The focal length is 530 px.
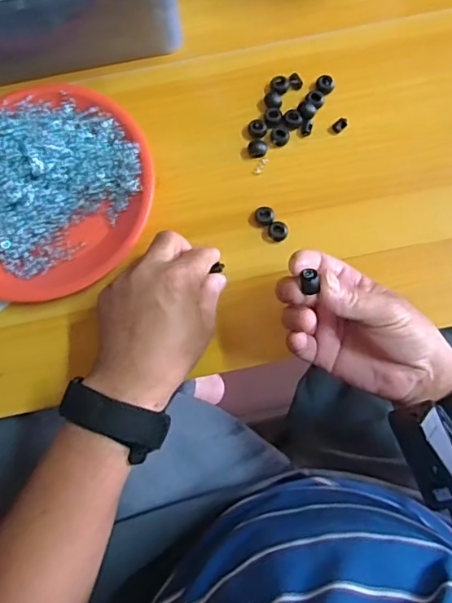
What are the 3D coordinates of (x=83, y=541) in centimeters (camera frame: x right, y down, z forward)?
(-9.0, 15.1, 37.8)

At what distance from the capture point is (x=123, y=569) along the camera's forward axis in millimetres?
506

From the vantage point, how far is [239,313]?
46.6 centimetres

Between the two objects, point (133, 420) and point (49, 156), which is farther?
point (49, 156)

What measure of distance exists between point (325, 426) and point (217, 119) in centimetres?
34.5

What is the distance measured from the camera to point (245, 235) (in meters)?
0.472

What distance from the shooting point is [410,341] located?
0.367 m

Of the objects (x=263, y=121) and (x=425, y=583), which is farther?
(x=263, y=121)

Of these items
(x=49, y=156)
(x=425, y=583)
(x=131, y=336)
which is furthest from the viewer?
(x=49, y=156)

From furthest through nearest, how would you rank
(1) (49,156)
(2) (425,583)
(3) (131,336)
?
1. (1) (49,156)
2. (3) (131,336)
3. (2) (425,583)

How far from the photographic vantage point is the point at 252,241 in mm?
471

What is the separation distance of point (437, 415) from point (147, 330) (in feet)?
0.688

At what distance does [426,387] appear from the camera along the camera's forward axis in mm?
385

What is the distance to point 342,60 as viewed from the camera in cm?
47.0

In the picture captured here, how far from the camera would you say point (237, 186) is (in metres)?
0.477

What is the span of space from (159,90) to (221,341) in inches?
9.71

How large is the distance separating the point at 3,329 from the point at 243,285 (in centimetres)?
21.7

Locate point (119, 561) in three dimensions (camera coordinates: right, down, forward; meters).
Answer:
(-0.089, 0.221, 0.506)

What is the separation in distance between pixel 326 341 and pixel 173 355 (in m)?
0.117

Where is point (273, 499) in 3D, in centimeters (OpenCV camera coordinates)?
(4.1, 15.4, 44.5)

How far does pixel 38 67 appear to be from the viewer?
19.75 inches

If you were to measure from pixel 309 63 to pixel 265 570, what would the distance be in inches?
16.39
